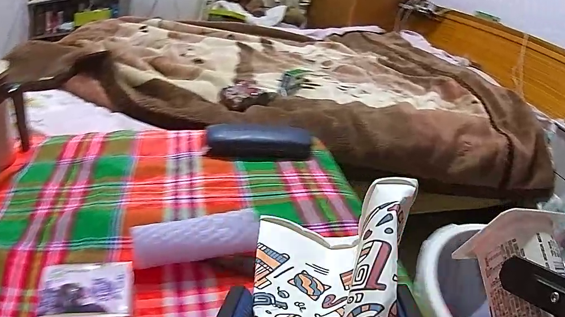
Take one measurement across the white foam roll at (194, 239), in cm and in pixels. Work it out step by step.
Real size ~ 3.4 cm
Edges: (192, 218), (198, 261)
Size in pixels = sqrt((198 - 192)**2 + (261 - 218)**2) = 43 px
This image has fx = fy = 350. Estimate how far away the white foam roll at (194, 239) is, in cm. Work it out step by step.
Depth = focal length * real size / size in pixels = 350 * 3.4 / 43 = 27.7 cm
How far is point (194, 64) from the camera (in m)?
0.917
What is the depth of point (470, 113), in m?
1.008
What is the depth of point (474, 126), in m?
0.926
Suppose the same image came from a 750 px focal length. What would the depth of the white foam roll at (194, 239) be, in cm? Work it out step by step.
Depth = focal length * real size / size in pixels = 750 * 3.4 / 43 = 59.3 cm
